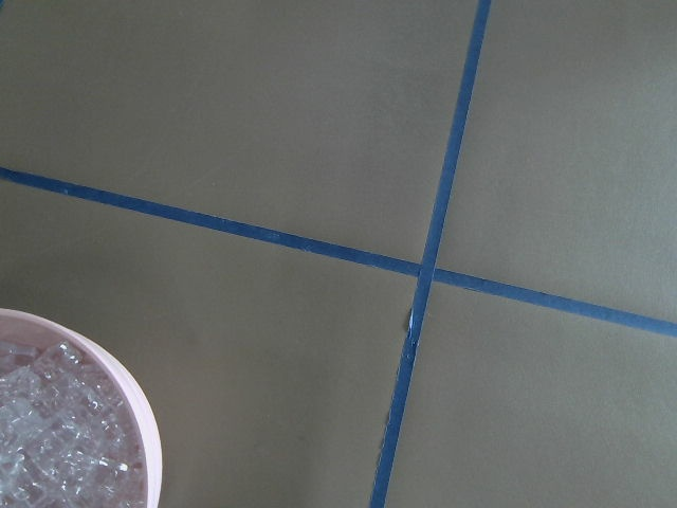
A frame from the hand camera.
The point at [629, 199] is how far from the camera in inches?
Answer: The depth is 15.0 inches.
Can you tell me whether the point at [15, 329] or the point at [634, 332] is closer to the camera?
Answer: That would be the point at [15, 329].
Length of the straight line joining the point at [634, 332] and the point at [15, 329] in inches?
Answer: approx 16.8 inches
I want to know how far the point at [473, 457] is from the camera. (Unit: inches)
Answer: 13.8 inches or so.
How far does the camera sit from the point at [216, 194] in inches?
Answer: Depth: 15.1 inches.
Give the depth of the point at [249, 124] relative to the camera. (Unit: inches)
Answer: 15.5 inches or so.
Tell me the distance between the camera and the point at [346, 51]. (Unit: inches)
Answer: 15.9 inches, roughly.
What's the length of the vector from the point at [249, 124] to the point at [346, 51] in inches?
Answer: About 4.0 inches apart.
